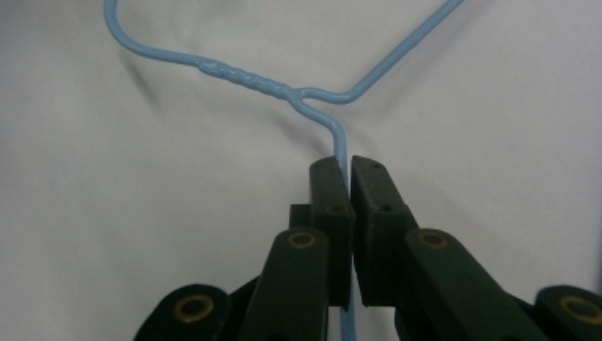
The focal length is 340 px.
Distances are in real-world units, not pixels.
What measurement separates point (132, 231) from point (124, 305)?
0.087ft

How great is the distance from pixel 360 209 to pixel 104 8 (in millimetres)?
163

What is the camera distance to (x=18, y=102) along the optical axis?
0.511 feet

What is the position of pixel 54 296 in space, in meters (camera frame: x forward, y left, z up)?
(0.128, 0.091, -0.046)

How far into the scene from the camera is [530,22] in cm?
13.9

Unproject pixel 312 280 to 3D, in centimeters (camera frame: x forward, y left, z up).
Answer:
(5.8, -0.2, -1.9)

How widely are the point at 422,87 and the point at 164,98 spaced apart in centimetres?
10.8

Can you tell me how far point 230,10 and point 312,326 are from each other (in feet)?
0.493

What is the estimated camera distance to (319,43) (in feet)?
0.485

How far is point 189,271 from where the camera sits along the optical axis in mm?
125

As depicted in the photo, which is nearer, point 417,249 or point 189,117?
point 417,249

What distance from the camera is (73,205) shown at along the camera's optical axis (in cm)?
13.8

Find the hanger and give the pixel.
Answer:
(247, 79)

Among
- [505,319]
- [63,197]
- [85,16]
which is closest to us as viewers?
[505,319]

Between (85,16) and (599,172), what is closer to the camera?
(599,172)

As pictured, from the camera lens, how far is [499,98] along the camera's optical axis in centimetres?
13.1

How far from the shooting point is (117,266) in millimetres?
129

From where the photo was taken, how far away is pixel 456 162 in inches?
4.94
